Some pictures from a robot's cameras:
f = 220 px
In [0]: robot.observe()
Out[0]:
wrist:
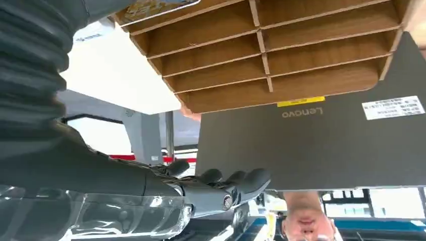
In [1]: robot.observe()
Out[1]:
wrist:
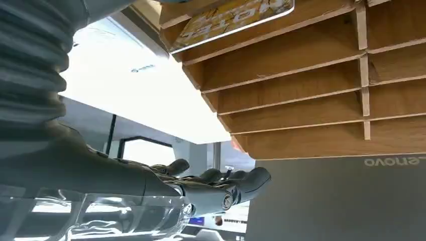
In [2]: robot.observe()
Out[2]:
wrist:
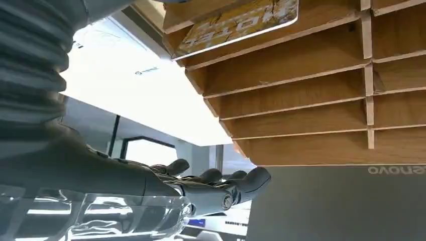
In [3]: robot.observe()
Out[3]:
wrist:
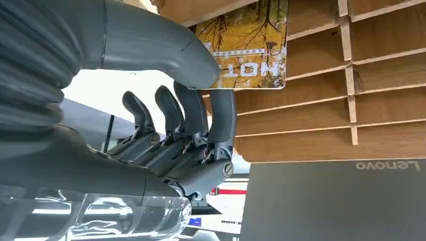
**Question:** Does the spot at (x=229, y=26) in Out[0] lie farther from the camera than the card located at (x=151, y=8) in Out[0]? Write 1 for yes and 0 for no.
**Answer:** 1

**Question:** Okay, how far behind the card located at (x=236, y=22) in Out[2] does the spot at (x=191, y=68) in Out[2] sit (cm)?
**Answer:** 5.2 centimeters

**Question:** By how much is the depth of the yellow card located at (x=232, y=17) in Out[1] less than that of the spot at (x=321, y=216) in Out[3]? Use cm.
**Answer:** 16.0 centimeters

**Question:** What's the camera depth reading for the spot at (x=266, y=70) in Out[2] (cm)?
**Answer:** 13.4 centimeters

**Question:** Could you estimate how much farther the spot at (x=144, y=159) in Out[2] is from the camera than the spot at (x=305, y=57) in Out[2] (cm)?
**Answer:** 346.5 centimeters

